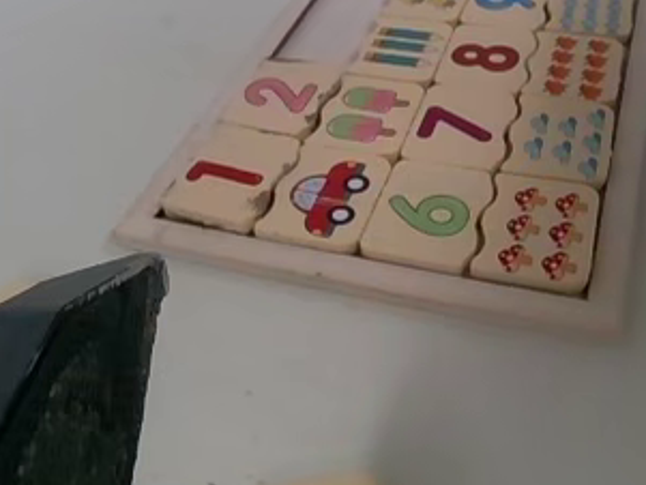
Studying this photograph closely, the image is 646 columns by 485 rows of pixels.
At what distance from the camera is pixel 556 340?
0.192 m

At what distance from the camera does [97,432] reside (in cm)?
8.0

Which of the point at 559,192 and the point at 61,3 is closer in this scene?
the point at 559,192

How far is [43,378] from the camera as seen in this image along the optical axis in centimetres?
6.9

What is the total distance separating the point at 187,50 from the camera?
0.961 feet

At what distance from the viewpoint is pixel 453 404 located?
0.601ft

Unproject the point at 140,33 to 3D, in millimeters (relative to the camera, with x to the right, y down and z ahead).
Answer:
(-65, -75, 304)

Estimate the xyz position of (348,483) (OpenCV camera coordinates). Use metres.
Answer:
(0.005, 0.047, 0.168)

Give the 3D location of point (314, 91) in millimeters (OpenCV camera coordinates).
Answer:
(-3, -47, 260)

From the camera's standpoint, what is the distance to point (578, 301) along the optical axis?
7.78 inches

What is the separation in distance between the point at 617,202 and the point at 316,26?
12.8 centimetres

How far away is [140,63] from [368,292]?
0.132m

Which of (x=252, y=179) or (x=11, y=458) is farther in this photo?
(x=252, y=179)

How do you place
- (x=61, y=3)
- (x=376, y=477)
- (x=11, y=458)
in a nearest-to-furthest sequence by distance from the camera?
(x=11, y=458) < (x=376, y=477) < (x=61, y=3)

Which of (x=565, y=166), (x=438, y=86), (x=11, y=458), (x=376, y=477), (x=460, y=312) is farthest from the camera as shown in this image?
(x=438, y=86)

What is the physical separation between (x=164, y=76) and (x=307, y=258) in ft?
0.336

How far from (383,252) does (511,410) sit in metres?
0.052

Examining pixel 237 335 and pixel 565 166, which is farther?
pixel 565 166

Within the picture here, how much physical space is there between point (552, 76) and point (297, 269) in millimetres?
105

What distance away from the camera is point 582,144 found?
23.3 cm

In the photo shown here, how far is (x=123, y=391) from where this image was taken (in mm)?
87

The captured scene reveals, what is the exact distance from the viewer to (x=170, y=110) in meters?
0.268

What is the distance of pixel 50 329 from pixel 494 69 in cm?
21.1
